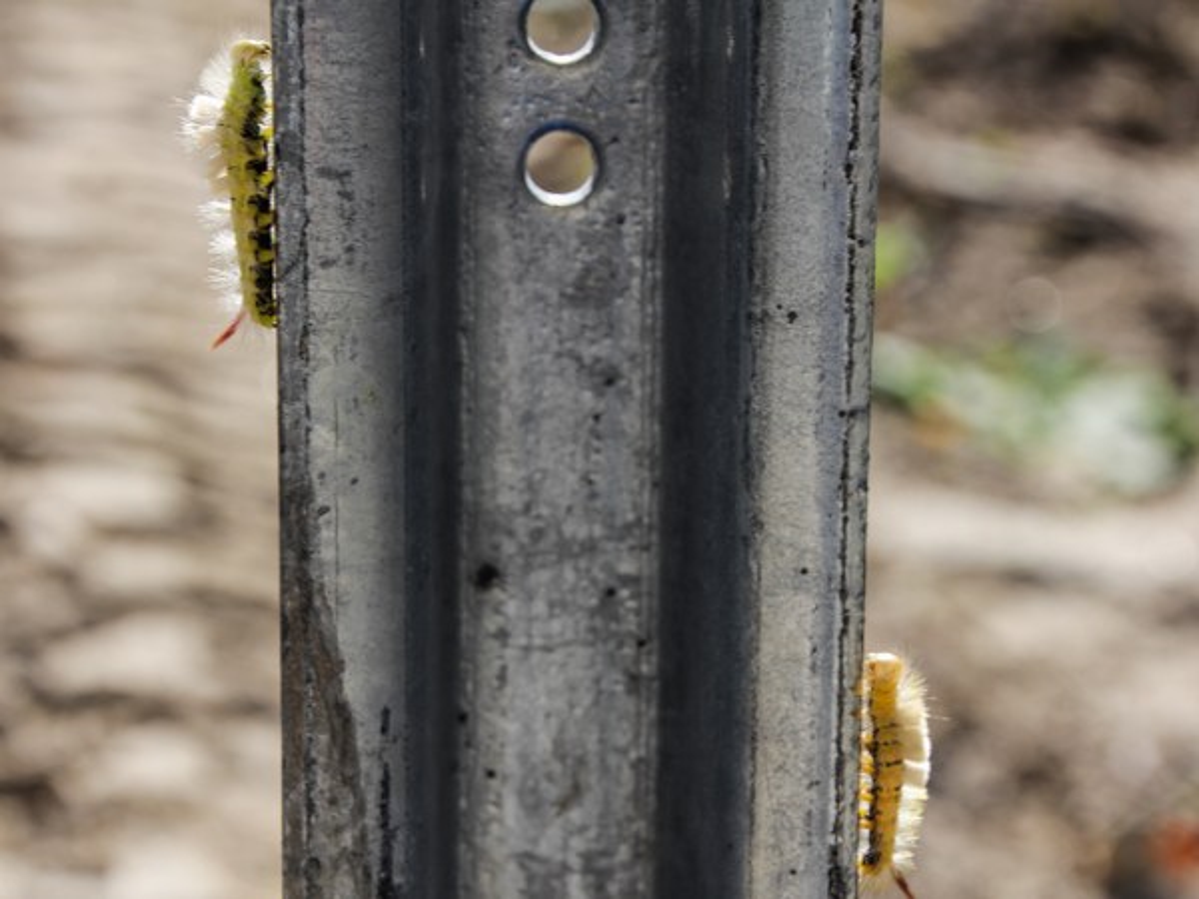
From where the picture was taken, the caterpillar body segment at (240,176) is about 0.430 meters away.
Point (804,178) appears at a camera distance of 0.395 meters.
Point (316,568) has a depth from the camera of 0.401 meters.
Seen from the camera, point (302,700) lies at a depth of 0.402 meters.
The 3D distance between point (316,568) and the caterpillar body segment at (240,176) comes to 0.062 meters.
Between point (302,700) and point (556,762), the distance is 0.034 meters.
